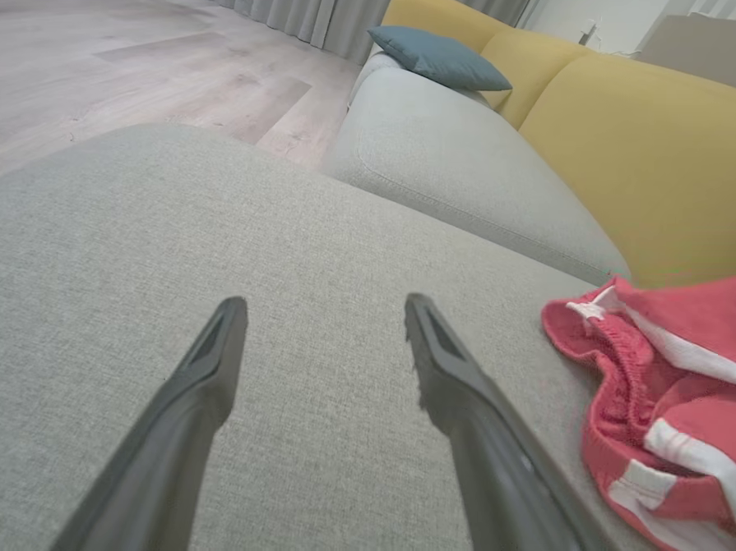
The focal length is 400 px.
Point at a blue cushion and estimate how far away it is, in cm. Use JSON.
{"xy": [438, 59], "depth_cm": 151.2}
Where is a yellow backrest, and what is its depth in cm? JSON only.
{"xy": [660, 140], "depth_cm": 80.0}
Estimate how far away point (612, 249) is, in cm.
70.4
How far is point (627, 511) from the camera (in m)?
0.21
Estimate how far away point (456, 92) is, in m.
1.43
